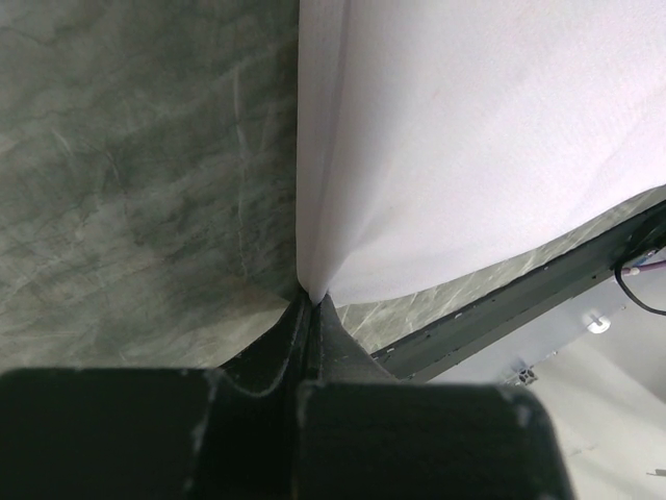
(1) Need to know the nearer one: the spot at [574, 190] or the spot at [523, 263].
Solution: The spot at [574, 190]
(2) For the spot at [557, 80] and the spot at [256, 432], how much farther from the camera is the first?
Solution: Approximately 0.072 meters
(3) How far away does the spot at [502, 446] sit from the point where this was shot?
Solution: Approximately 0.030 meters
